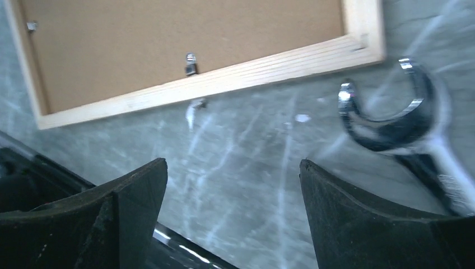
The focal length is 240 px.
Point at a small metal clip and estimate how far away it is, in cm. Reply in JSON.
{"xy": [190, 69], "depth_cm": 17.2}
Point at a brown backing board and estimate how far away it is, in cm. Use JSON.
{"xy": [112, 45], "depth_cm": 21.1}
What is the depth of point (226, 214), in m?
0.19
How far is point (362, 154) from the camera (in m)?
0.14
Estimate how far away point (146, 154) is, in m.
0.23
